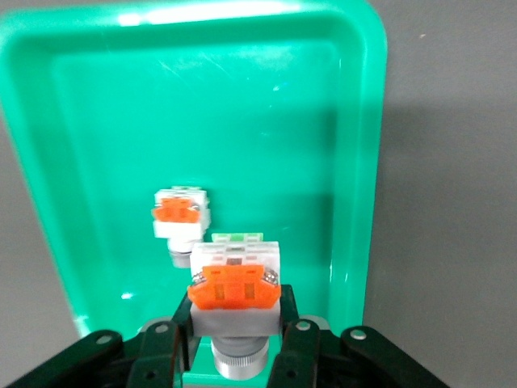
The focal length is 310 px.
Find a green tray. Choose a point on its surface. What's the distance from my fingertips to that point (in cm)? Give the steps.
Where the fingertips would meet: pixel (241, 316), depth ≈ 16.4 cm
Green tray: pixel (248, 101), depth ≈ 23.5 cm
Forward = object depth - fingertip depth = 23.5 - 16.4 = 7.1 cm
Right of the fingertips ≈ 0.1 cm
Down from the fingertips ≈ -13.4 cm
Total distance = sqrt(forward^2 + right^2 + down^2) = sqrt(7.1^2 + 0.1^2 + (-13.4)^2) = 15.2 cm
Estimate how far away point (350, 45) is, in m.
0.200
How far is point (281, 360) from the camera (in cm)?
9.1
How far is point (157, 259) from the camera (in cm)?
29.8
